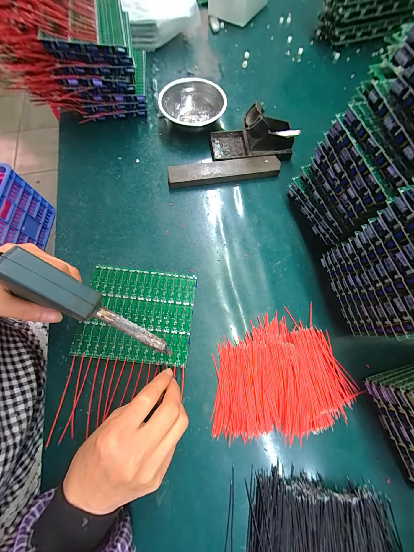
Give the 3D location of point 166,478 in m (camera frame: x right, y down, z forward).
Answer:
(-0.046, 0.231, 0.228)

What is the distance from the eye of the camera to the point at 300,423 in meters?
0.237

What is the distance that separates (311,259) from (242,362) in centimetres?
19.7

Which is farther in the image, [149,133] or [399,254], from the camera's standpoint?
[149,133]

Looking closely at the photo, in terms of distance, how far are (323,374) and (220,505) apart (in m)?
0.192

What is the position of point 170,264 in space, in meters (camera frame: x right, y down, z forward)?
(-0.058, -0.018, 0.315)

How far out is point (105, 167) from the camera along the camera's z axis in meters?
0.369

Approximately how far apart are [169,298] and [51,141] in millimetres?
1511

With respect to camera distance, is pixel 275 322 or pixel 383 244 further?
pixel 275 322

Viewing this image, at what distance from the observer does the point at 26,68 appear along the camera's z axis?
0.328 m

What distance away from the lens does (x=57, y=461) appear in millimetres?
221

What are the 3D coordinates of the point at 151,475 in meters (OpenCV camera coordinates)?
(-0.048, 0.175, 0.175)

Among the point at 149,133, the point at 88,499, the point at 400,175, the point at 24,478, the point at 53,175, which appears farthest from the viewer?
the point at 53,175

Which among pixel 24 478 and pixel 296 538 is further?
pixel 24 478

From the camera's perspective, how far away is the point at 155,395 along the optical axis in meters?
0.203

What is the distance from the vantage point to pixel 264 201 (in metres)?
0.355

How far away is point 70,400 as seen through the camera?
0.252m

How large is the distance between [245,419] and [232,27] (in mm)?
872

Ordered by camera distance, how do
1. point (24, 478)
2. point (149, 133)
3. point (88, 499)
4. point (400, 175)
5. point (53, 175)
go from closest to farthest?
point (88, 499) < point (400, 175) < point (24, 478) < point (149, 133) < point (53, 175)

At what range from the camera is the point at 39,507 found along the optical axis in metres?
0.190

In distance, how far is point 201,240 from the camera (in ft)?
1.089

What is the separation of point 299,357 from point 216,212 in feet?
0.840

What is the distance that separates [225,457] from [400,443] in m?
0.204
